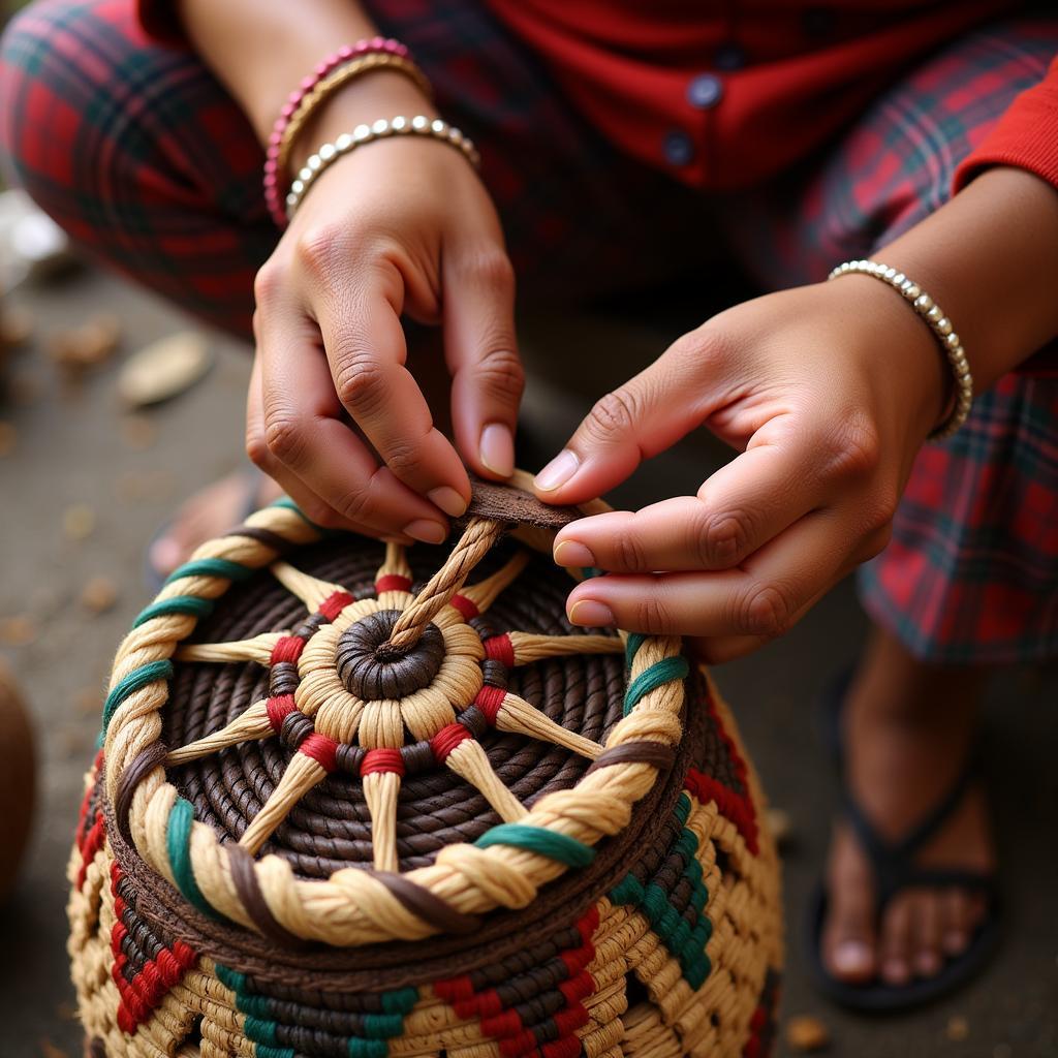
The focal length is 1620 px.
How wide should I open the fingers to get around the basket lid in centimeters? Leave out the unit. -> 18.7
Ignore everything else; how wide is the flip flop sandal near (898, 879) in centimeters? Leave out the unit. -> 8.8
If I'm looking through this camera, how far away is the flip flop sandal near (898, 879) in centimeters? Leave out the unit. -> 75.3
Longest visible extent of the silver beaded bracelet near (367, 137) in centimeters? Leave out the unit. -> 6.7
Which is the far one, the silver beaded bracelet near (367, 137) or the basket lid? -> silver beaded bracelet
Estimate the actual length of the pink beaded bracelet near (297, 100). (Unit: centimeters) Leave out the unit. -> 7.7
